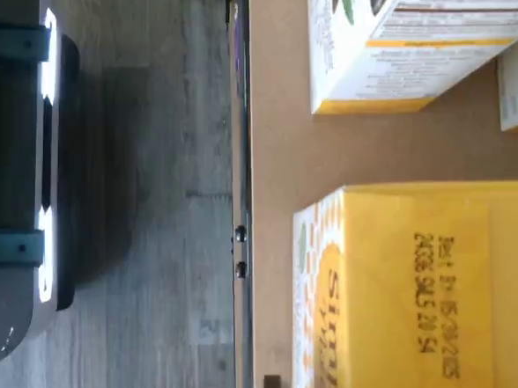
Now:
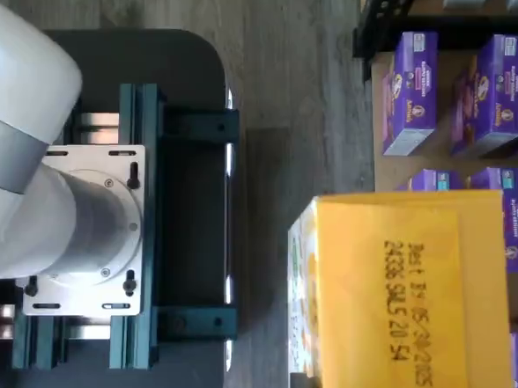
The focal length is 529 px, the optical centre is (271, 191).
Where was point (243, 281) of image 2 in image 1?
[99, 225]
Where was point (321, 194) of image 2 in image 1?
[181, 136]
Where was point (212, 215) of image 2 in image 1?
[23, 139]
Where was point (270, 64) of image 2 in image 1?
[129, 1]
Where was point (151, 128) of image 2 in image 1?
out of view
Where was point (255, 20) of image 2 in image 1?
out of view
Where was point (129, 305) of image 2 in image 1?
out of view
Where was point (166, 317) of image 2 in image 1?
out of view
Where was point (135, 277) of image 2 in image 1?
out of view
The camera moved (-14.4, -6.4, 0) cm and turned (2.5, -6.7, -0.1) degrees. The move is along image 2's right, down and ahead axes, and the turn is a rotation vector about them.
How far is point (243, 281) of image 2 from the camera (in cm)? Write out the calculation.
Same point in image 1: (99, 225)
Lens distortion: small
Corrected for the turn = (99, 225) rotated by (-2.5, 6.7, 0.1) degrees = (165, 247)
Disparity in x = 165 - 243 = -78 px
Pixels from centre = 165 - 271 = -106 px
Depth = (focal length * move right - pixels from centre * move ahead) / disparity = (529 * (-14.4) - (-106) * 0) / (-78) = (-7617.6 - 0) / (-78) = -7617.6 / (-78) = 97.7 cm
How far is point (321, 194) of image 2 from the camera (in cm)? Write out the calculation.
Same point in image 1: (181, 136)
Lens distortion: small
Corrected for the turn = (181, 136) rotated by (-2.5, 6.7, 0.1) degrees = (244, 160)
Disparity in x = 244 - 321 = -77 px
Pixels from centre = 244 - 271 = -27 px
Depth = (focal length * move right - pixels from centre * move ahead) / disparity = (529 * (-14.4) - (-27) * 0) / (-77) = (-7617.6 - 0) / (-77) = -7617.6 / (-77) = 98.9 cm
